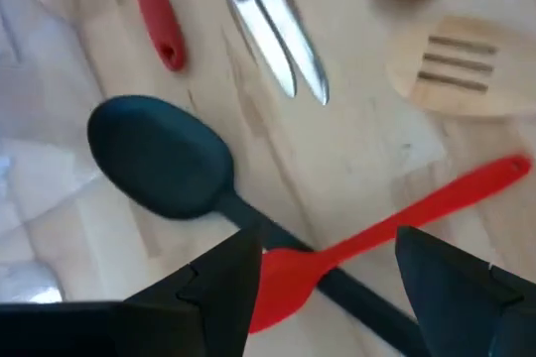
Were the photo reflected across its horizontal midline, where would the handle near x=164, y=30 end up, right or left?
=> left
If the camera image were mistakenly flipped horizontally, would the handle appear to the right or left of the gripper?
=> right
